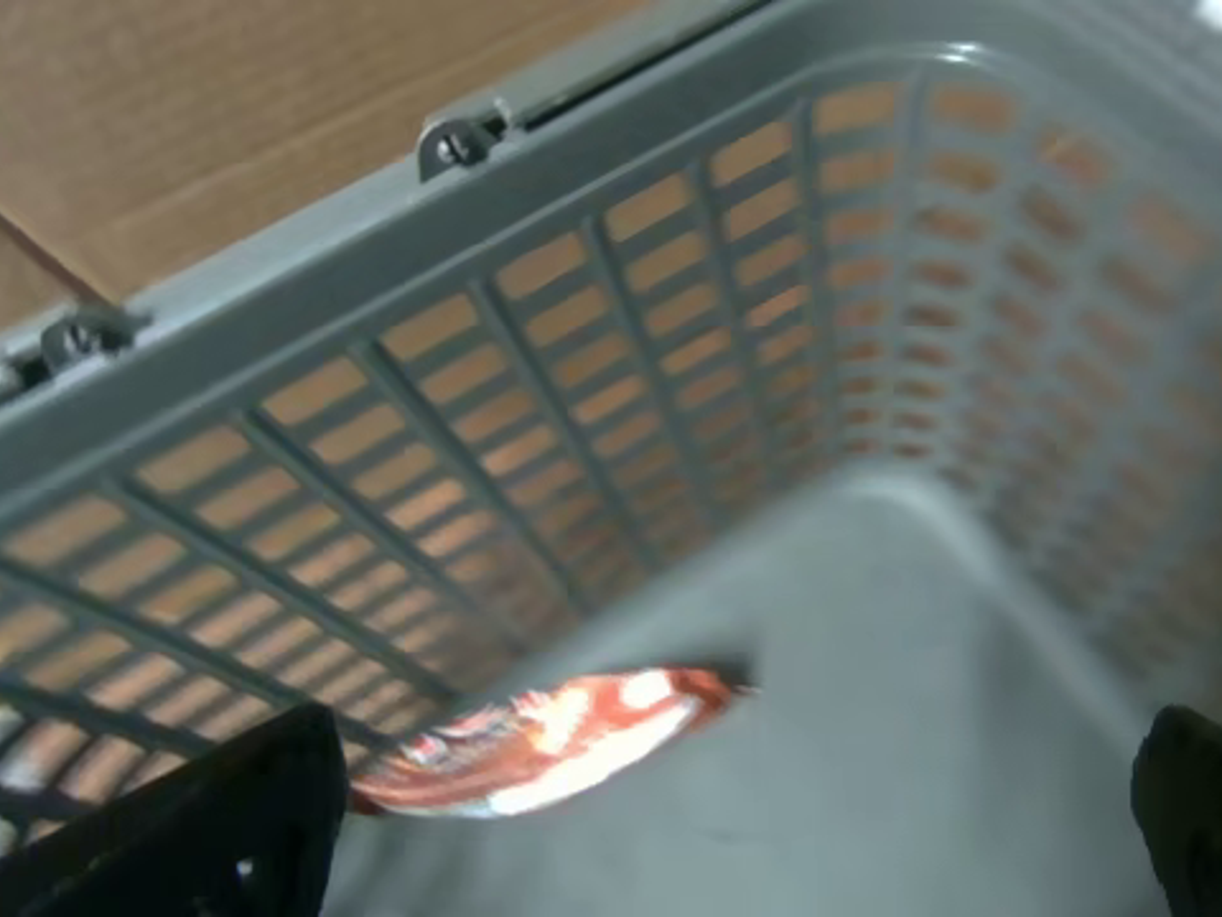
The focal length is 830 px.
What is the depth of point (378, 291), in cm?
21.7
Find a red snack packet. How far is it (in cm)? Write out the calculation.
Position in the image: (518, 755)
Opposite edges: (372, 809), (721, 682)
Size in pixels = √((721 − 372)² + (809 − 682)²) = 371 px
Actual size ≈ 15.3 cm
Distance from the camera = focal length × actual size / size in pixels = 830 × 15.3 / 371 = 34.2 cm
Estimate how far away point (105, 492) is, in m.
0.213
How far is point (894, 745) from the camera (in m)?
0.357
